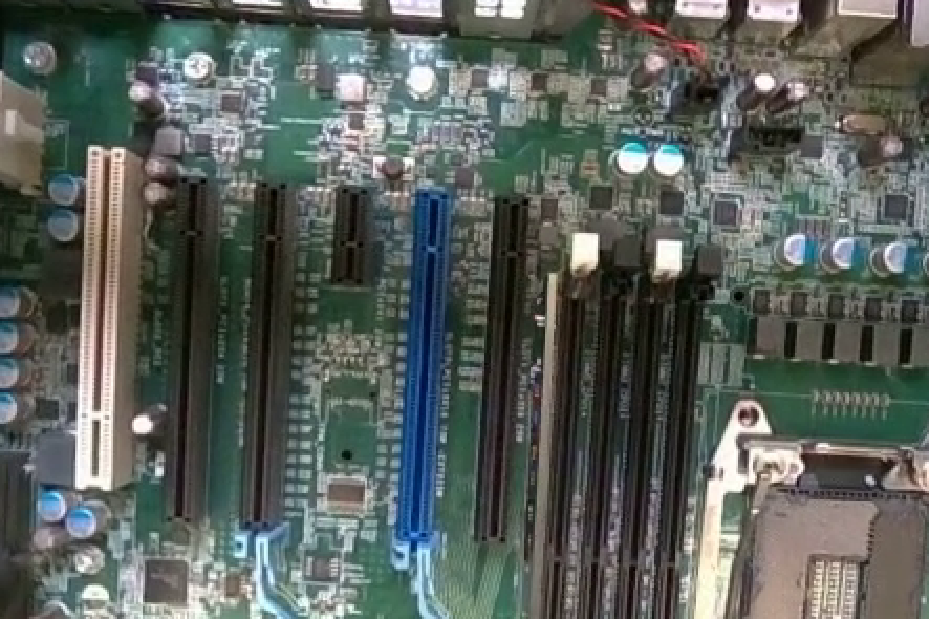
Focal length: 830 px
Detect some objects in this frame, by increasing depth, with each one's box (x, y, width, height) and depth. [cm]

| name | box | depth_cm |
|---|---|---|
| white expansion slot | [75, 147, 68, 344] | 20.2 |
| black expansion slot | [329, 185, 46, 102] | 20.9 |
| black expansion slot | [164, 176, 56, 346] | 20.9 |
| black memory slot | [239, 183, 57, 346] | 21.0 |
| black expansion slot | [474, 197, 57, 346] | 21.0 |

